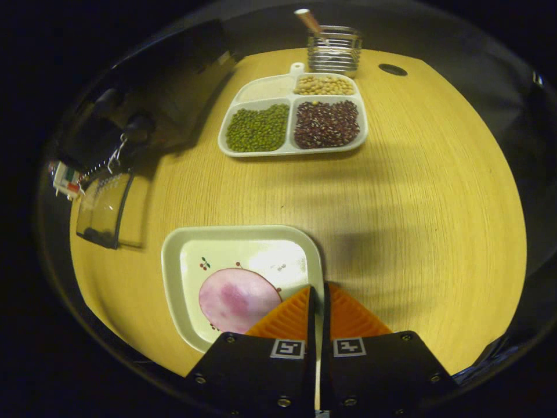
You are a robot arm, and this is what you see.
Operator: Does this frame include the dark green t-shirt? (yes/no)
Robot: no
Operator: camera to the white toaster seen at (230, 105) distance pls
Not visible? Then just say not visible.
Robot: not visible
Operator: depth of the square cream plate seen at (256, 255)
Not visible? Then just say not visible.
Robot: 153 mm
